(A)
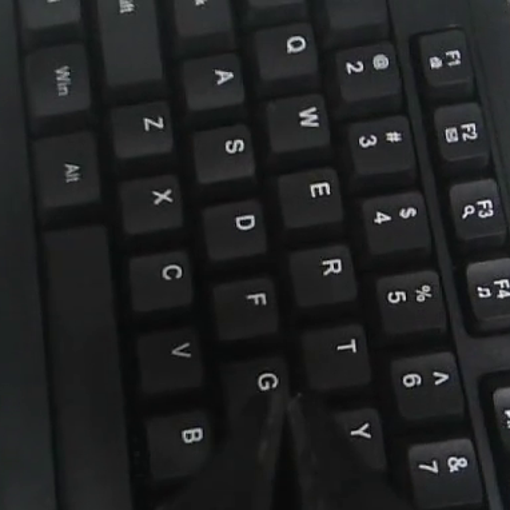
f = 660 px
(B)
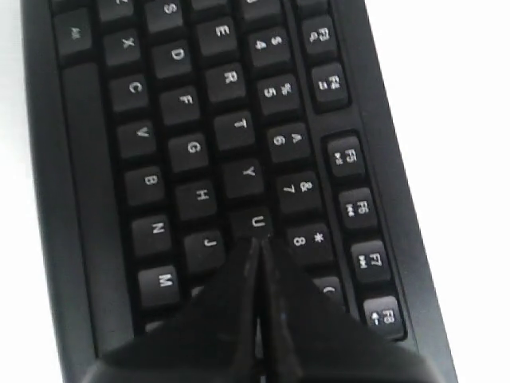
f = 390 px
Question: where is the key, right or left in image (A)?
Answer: right

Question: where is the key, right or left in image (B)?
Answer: left

